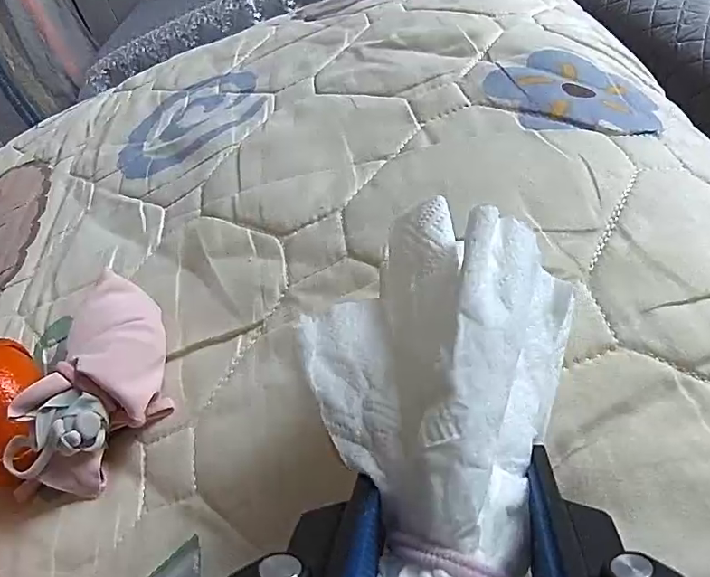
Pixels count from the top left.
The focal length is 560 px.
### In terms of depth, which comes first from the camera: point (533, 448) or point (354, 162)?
Point (533, 448)

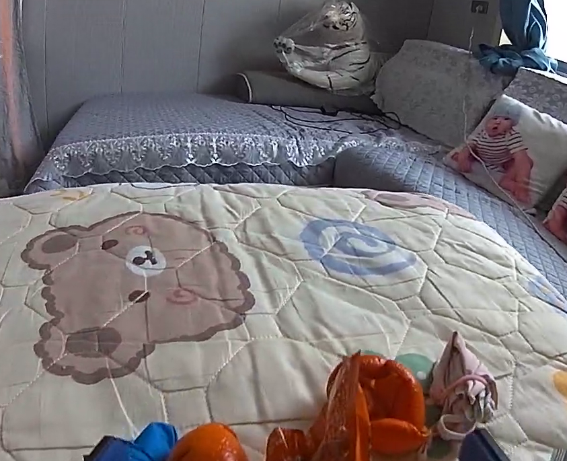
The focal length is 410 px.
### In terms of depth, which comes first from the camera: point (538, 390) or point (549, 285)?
Point (538, 390)

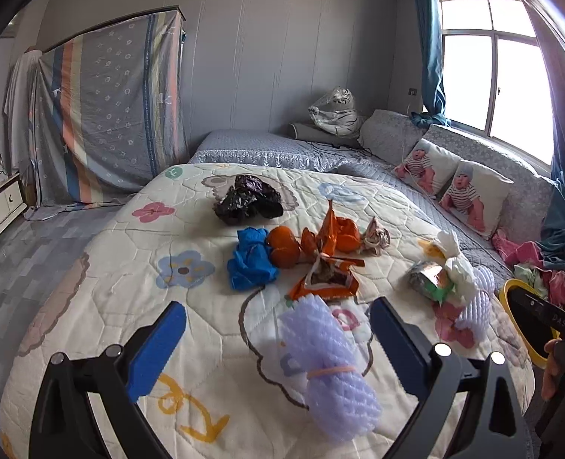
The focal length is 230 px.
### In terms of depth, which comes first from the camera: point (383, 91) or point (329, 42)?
Point (329, 42)

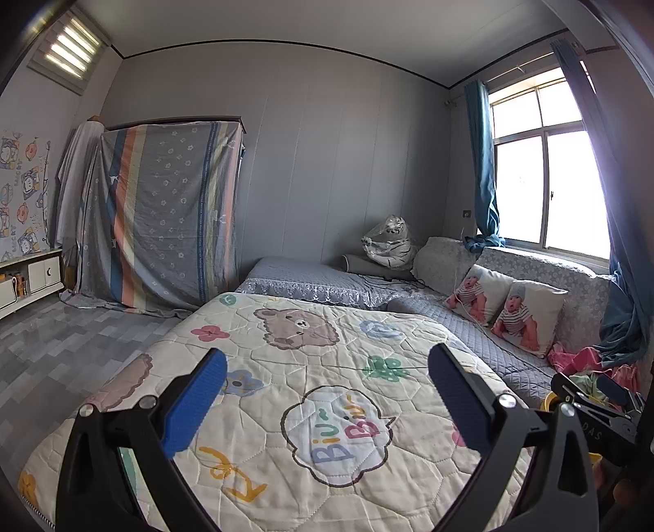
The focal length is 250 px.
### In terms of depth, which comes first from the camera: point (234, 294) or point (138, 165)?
Point (234, 294)

